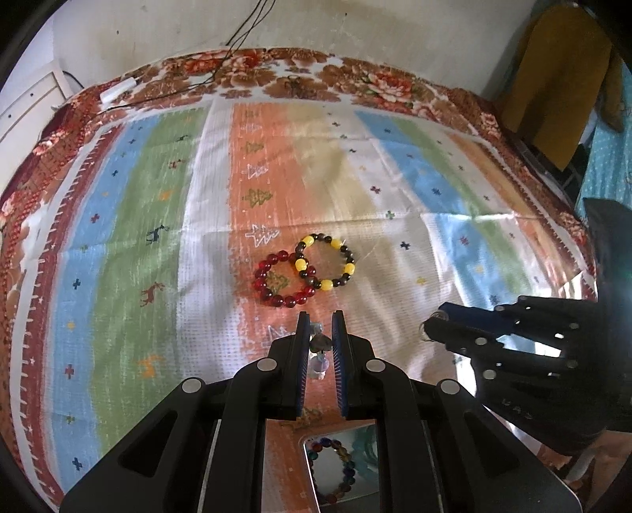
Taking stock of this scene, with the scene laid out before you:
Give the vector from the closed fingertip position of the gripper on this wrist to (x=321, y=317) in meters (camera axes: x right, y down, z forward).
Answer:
(0.002, 0.026, 0.127)

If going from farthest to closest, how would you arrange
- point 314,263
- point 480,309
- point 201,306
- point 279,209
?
1. point 279,209
2. point 314,263
3. point 201,306
4. point 480,309

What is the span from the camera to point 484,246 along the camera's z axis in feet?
1.244

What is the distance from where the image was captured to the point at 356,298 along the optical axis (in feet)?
0.910

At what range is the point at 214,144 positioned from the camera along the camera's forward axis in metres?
0.383

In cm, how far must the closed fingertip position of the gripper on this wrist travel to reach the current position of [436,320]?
8.5

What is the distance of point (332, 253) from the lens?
30.5 centimetres

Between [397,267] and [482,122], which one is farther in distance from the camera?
[482,122]

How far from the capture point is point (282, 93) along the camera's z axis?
0.561 meters

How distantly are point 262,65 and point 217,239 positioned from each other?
72.7 centimetres

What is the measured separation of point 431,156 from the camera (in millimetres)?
518

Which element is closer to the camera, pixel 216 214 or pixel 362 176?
pixel 216 214

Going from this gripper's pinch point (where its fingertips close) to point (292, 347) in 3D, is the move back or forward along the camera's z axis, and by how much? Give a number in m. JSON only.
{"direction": "back", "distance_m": 0.038}

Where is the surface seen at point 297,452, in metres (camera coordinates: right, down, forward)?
(-0.021, 0.178, 0.173)

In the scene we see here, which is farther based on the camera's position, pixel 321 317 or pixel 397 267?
pixel 397 267

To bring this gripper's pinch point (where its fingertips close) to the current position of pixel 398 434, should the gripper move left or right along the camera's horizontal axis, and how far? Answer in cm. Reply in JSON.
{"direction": "right", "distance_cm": 2.0}

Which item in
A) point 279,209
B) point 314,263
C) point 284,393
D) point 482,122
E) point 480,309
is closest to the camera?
point 284,393

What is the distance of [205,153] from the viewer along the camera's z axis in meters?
0.367

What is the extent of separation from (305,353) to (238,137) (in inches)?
17.50

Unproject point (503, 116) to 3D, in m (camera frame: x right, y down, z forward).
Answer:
(0.859, -0.676, 0.737)

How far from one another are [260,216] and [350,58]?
84.4 cm

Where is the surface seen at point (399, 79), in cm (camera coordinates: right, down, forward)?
(31.2, -71.2, 71.6)

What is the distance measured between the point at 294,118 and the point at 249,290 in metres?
0.419

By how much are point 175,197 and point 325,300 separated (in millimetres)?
259

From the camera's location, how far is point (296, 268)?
11.21 inches

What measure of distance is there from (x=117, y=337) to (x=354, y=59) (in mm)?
1064

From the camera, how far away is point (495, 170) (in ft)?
2.045
